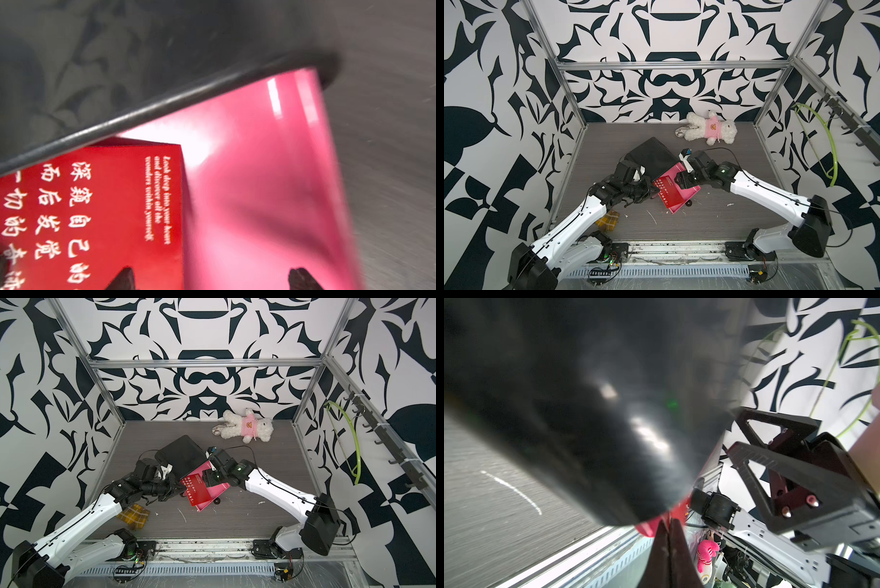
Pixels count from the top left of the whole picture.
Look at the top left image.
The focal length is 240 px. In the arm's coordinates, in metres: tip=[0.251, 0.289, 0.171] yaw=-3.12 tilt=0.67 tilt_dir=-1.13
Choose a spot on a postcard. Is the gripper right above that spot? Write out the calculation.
Postcard: at (94, 221)
Going straight down, the gripper lands at: (268, 216)
Error right in the image ≈ -0.083 m
Error up in the image ≈ 0.013 m, ignoring height (the point only appears below the landing spot because of the viewpoint)
Image right, in the arm's axes = (cos(yaw), sin(yaw)) = (cos(-3.12), sin(-3.12)) = (-1.000, -0.022)
Image up, in the arm's axes = (-sin(yaw), cos(yaw)) = (0.022, -1.000)
Move = error right × image right + error up × image up = -0.083 × (-1.000, -0.022) + 0.013 × (0.022, -1.000) = (0.083, -0.011) m
Target = tip + move = (0.251, 0.289) + (0.083, -0.011) = (0.334, 0.278) m
Length of the move = √(0.083² + (-0.011)²) = 0.084 m
Lined up (within 0.02 m)? 0.084 ≥ 0.02, so no
